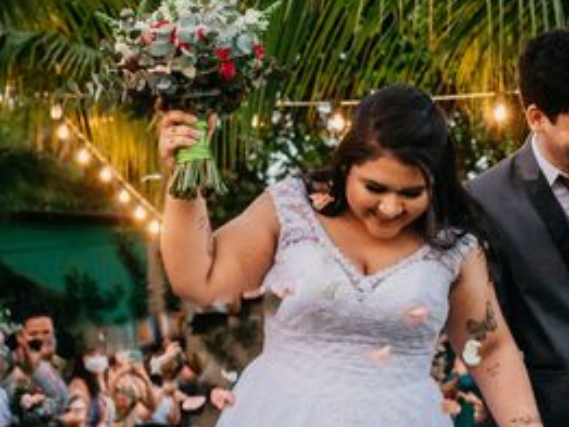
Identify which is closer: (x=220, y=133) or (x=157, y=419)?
(x=220, y=133)

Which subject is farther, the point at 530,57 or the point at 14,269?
the point at 14,269

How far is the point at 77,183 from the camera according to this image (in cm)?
2311

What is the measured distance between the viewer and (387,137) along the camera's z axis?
5.08m

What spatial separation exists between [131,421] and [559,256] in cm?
1199

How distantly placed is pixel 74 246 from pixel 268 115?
15.9 m

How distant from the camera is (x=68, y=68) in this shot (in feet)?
53.5

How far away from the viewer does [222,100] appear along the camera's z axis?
16.3 feet

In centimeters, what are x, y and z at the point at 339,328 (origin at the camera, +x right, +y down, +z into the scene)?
(16, 33, 510)

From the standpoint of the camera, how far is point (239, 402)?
203 inches

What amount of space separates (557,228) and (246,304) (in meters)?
13.0

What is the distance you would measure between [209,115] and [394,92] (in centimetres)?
57

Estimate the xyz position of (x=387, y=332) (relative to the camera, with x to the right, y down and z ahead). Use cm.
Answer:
(30, 35, 512)

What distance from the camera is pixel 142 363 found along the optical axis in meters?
18.5

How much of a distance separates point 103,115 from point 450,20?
19.7ft

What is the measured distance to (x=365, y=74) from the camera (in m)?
10.7

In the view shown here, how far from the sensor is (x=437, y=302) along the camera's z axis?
17.1 ft

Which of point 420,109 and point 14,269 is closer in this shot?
point 420,109

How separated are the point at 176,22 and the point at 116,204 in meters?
20.9

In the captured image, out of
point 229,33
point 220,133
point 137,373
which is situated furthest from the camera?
point 137,373

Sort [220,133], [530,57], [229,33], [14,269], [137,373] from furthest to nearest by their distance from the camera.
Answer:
[14,269] → [137,373] → [220,133] → [530,57] → [229,33]

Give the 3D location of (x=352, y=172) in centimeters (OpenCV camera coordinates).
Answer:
(20, -12, 518)

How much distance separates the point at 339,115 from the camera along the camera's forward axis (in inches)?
464
